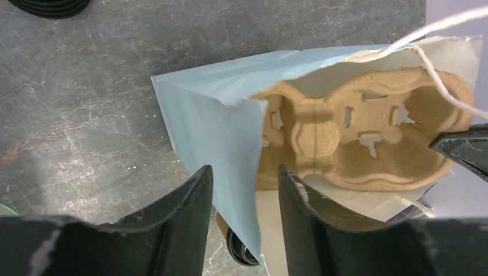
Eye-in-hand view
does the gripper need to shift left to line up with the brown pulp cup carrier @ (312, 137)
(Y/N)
N
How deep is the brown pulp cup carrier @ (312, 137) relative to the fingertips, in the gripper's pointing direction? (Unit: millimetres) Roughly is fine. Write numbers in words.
forty-seven millimetres
